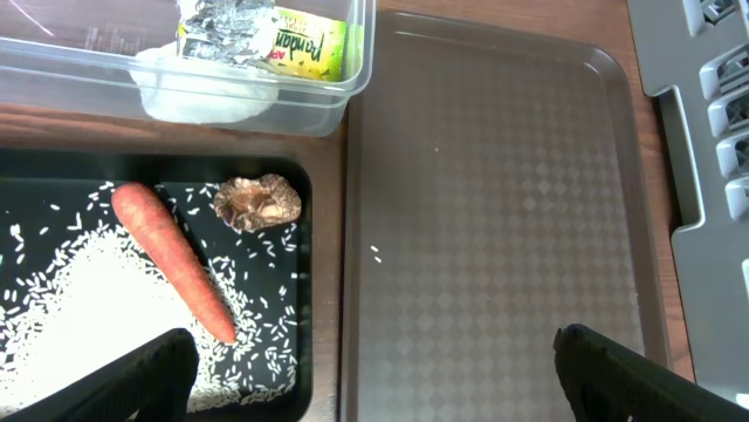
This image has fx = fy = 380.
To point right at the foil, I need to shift 10.7 cm to the left and 7.1 cm up.
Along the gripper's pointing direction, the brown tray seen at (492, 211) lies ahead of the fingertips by 24.4 cm.
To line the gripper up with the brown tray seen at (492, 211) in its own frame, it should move 10.6 cm to the right and 8.2 cm down.
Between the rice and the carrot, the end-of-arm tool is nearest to the carrot.
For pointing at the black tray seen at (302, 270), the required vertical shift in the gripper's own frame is down.
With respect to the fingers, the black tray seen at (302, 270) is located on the left.
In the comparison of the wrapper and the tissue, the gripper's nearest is the tissue.
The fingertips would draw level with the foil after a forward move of 23.2 cm.
